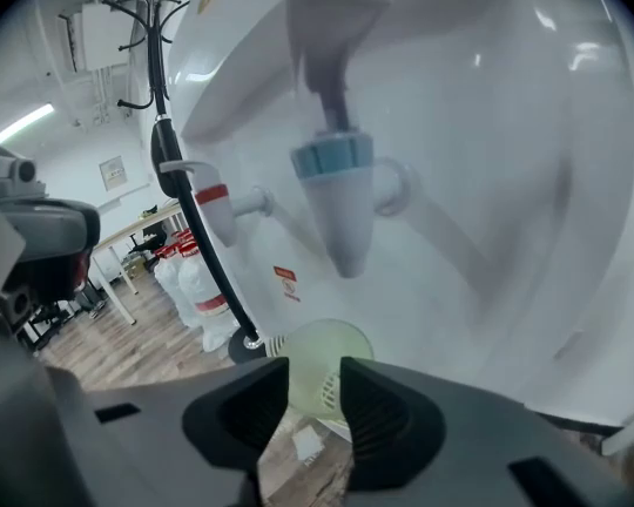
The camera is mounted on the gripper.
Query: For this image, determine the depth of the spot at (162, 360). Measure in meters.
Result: 0.743
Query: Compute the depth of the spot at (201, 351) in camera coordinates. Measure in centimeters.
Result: 80.0
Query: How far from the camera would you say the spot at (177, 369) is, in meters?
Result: 0.692
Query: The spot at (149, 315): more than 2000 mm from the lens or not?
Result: no
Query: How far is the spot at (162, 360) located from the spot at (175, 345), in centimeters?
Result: 12.7
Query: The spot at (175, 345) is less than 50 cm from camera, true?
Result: no
